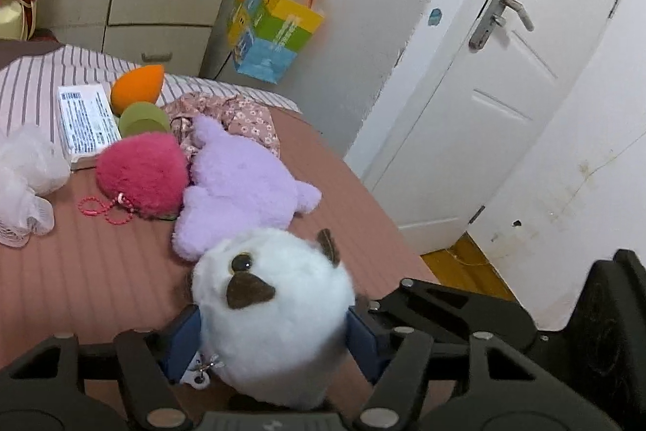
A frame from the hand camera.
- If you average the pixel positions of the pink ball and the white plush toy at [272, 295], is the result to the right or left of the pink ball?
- Right.
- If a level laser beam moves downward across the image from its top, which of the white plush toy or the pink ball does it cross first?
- The pink ball.
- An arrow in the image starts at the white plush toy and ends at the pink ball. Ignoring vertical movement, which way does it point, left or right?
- Left.
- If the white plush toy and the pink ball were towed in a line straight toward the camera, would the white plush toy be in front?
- Yes.
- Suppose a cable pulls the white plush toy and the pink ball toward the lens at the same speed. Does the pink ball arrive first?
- No.
